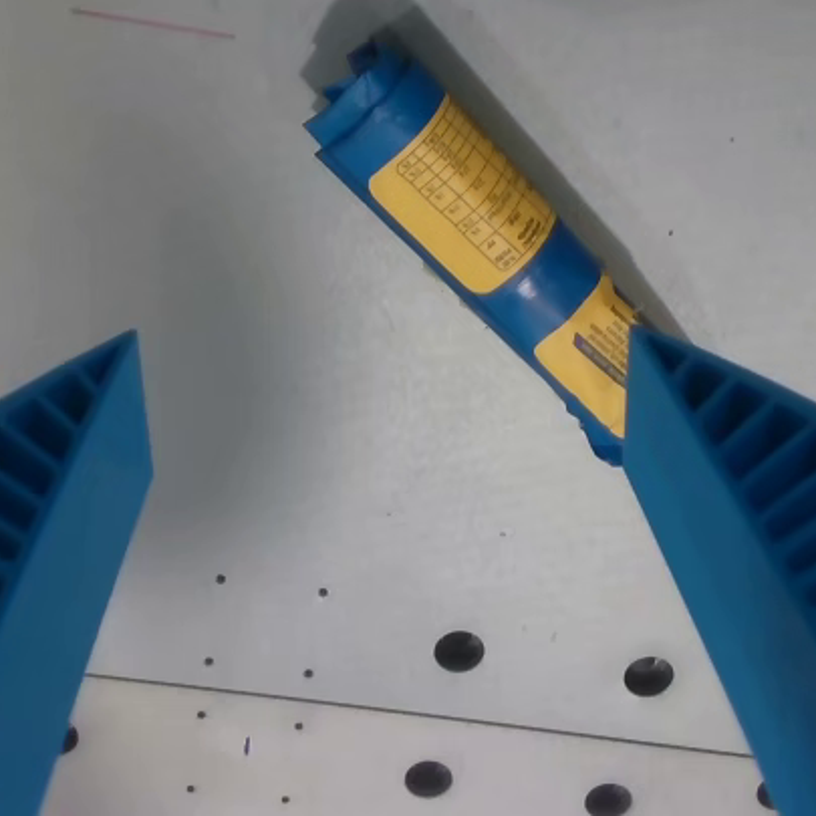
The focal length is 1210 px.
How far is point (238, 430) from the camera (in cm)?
39.0
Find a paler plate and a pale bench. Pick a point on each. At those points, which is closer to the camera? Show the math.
Paler plate: at (345, 754), depth ≈ 44.7 cm
Pale bench: at (5, 192), depth ≈ 35.6 cm
Comparison: 35.6 < 44.7
Closer: pale bench
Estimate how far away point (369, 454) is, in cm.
39.4
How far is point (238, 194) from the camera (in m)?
0.36
